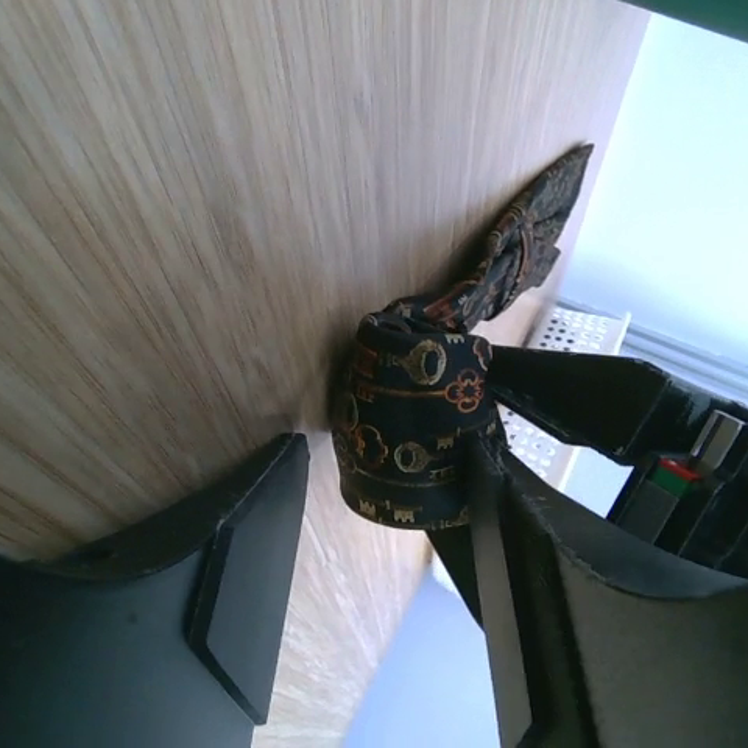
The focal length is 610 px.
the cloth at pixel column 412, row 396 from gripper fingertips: 1.8 cm.
